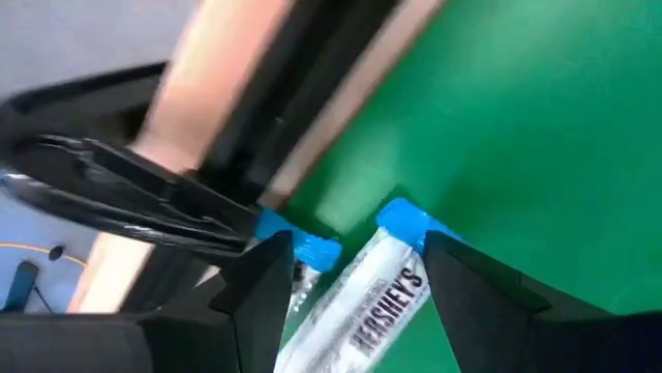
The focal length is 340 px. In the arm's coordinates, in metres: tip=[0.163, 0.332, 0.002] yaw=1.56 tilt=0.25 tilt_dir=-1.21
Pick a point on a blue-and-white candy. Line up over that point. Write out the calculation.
Blue-and-white candy: at (383, 300)
Spot straight below the gripper: (364, 247)
Error right in the image: about 0.008 m
Error up in the image: about -0.015 m
Image right, in the arm's axes = (cos(yaw), sin(yaw)) = (cos(1.56), sin(1.56)) = (0.011, 1.000)
Image up, in the arm's axes = (-sin(yaw), cos(yaw)) = (-1.000, 0.011)
Move = error right * image right + error up * image up = 0.008 * (0.011, 1.000) + (-0.015) * (-1.000, 0.011) = (0.015, 0.008) m
Target = tip + move = (0.163, 0.332) + (0.015, 0.008) = (0.178, 0.340) m
Distance to move = sqrt(0.015^2 + 0.008^2) = 0.017 m
Already lined up (within 0.02 m)? 0.017 < 0.02, so yes
